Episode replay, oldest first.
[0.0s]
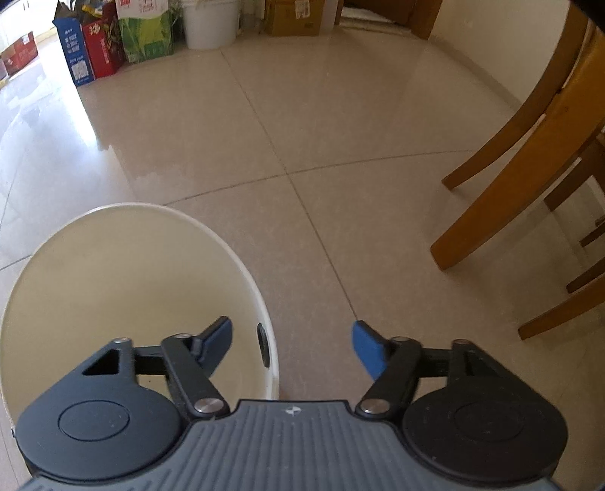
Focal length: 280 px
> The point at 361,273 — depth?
About 0.470 metres
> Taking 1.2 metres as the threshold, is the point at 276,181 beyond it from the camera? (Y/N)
N
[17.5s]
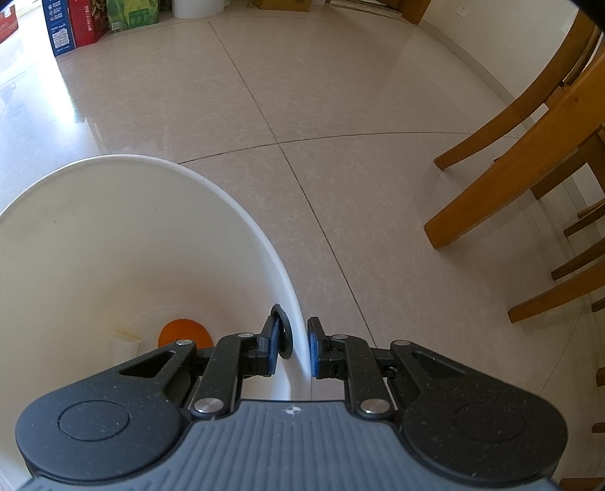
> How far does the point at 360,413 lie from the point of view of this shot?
About 0.057 metres
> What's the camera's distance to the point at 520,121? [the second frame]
About 0.370 metres
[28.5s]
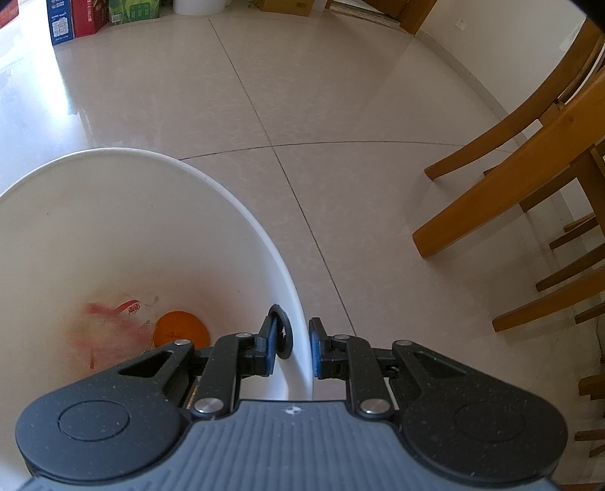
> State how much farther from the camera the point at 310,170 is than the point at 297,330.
About 0.410 metres
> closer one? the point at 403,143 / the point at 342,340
The point at 342,340
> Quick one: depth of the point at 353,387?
About 0.065 metres
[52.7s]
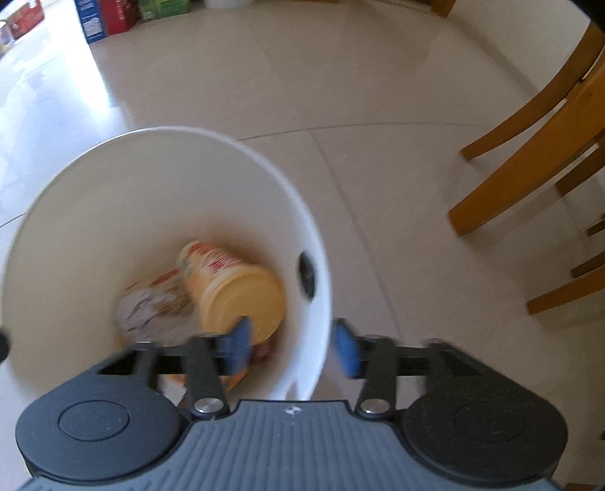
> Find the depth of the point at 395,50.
About 0.752 metres
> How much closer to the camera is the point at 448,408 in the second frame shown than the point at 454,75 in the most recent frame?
0.728 metres
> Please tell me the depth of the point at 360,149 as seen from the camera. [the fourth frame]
About 0.532 metres
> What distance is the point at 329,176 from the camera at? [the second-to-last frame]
About 0.529 metres
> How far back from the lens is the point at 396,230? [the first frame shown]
About 0.523 metres
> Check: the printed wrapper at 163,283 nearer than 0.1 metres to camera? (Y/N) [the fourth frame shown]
N
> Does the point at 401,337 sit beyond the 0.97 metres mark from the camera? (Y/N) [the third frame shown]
N
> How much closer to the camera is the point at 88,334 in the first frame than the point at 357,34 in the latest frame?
0.570 metres
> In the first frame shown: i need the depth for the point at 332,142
About 0.619 metres
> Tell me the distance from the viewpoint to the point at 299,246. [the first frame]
About 0.478 metres
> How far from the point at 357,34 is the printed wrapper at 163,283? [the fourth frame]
About 1.023 metres
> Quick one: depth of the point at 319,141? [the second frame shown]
About 0.544 metres
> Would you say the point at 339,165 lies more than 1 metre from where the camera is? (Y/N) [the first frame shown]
N
